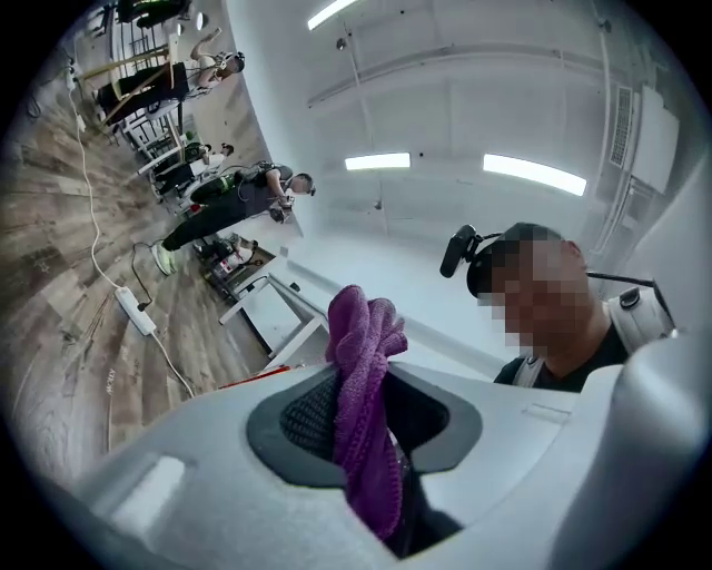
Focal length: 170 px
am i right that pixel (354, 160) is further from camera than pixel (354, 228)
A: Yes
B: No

B

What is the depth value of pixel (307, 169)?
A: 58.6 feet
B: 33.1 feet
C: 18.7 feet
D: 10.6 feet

D

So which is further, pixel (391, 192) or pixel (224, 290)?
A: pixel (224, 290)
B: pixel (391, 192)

B

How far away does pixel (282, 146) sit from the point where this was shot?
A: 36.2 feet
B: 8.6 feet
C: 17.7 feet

B

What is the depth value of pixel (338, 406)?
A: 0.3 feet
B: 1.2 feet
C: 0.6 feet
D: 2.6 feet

A

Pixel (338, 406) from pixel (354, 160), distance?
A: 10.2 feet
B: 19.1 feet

A

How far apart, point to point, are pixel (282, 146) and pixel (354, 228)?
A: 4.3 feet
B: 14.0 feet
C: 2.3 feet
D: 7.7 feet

D

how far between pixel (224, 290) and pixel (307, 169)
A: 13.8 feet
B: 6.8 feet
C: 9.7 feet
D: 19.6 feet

C

